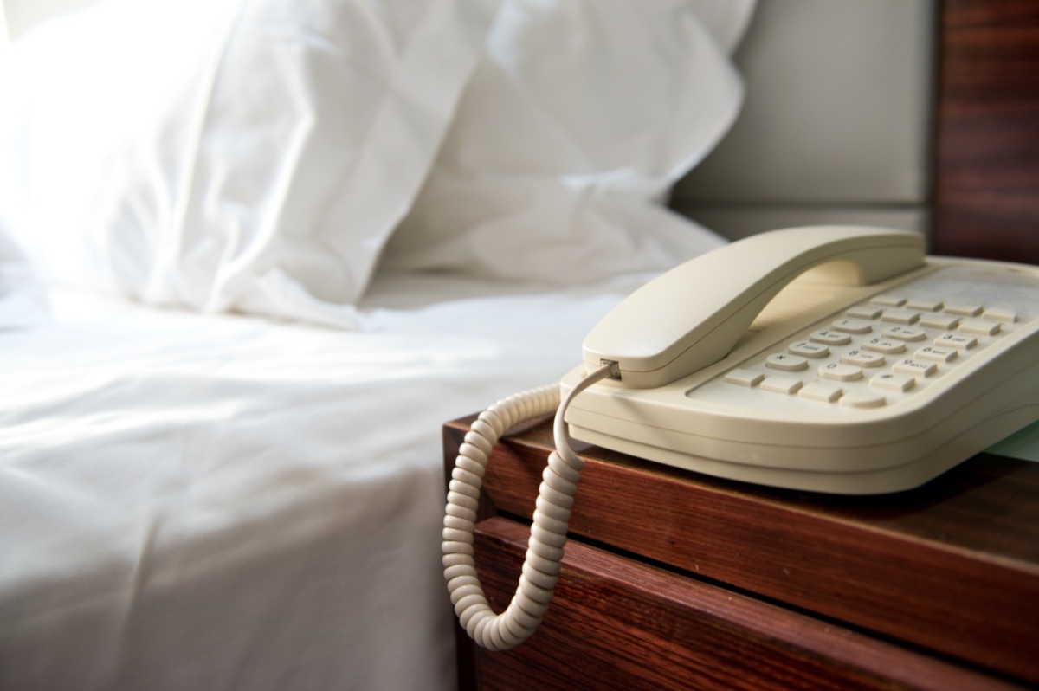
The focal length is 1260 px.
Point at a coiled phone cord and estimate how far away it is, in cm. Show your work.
Position in the image: (541, 525)
Edge pixels: (485, 648), (539, 388)
Size in pixels = sqrt((539 - 485)^2 + (648 - 388)^2) = 266 px
Actual size ≈ 10.8 cm
Depth = focal length * actual size / size in pixels = 1260 * 10.8 / 266 = 51.2 cm
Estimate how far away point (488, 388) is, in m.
0.667
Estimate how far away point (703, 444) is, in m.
0.474
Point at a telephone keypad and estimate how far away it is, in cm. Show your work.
Position in the image: (877, 350)
Edge pixels: (727, 379), (1016, 315)
Size in pixels = sqrt((1016 - 727)^2 + (379 - 315)^2) = 296 px
Actual size ≈ 11.6 cm
Depth = focal length * actual size / size in pixels = 1260 * 11.6 / 296 = 49.4 cm
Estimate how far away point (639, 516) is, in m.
0.506
